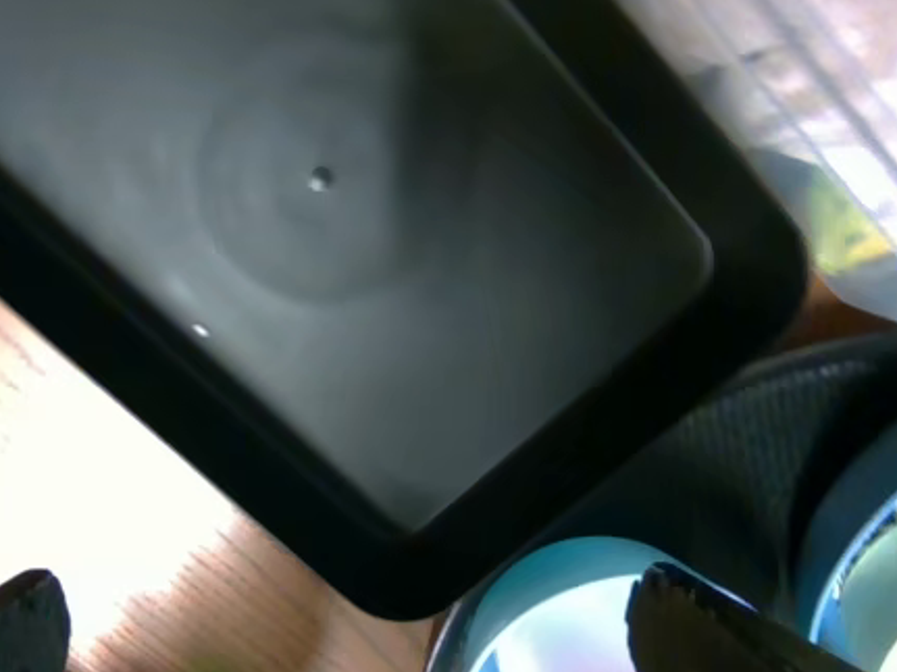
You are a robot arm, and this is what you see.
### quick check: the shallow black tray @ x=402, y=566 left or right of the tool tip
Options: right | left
right

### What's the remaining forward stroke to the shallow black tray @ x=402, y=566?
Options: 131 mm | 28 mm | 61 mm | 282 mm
131 mm

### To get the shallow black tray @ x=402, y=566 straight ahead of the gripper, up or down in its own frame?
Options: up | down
down

